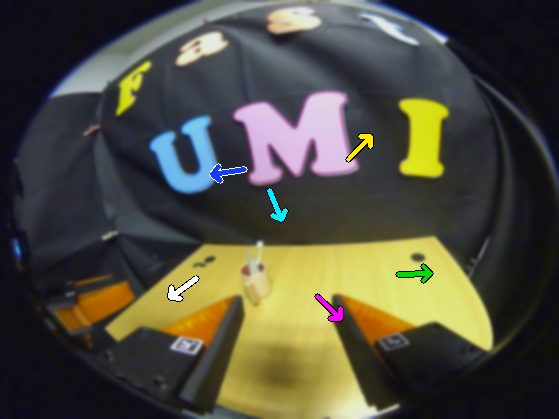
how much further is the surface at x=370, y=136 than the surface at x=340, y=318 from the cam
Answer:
38.0cm.
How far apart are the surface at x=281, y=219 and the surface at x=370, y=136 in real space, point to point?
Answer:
45.0cm.
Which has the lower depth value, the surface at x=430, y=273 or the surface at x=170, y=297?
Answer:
The surface at x=430, y=273.
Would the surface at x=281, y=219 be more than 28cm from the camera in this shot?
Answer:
Yep.
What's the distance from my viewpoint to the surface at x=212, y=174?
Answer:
65.6cm.
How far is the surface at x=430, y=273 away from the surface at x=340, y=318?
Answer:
52.2cm.
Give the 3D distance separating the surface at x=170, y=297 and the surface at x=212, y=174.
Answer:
53.8cm.
